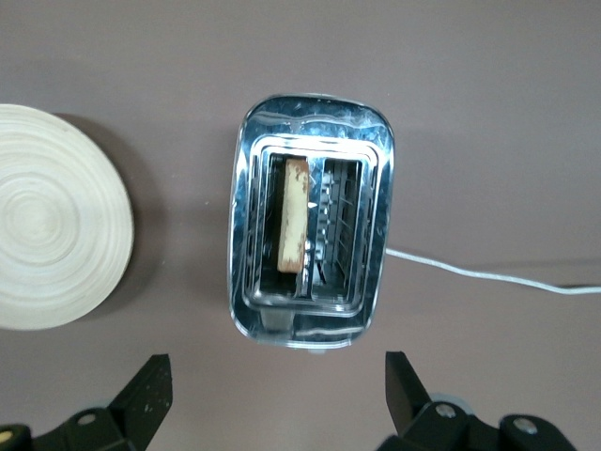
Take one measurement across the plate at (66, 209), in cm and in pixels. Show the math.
Real span ~ 27.4 cm
Edge pixels: (66, 122), (66, 322)
Span in pixels = 322 - 122 = 200 px
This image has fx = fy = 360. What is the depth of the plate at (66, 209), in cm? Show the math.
Depth = focal length * real span / span in pixels = 360 * 27.4 / 200 = 49.3 cm
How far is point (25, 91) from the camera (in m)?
0.49
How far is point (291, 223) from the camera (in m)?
0.31
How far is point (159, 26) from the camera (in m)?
0.48
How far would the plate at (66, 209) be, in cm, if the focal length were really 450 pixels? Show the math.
Depth = focal length * real span / span in pixels = 450 * 27.4 / 200 = 61.6 cm
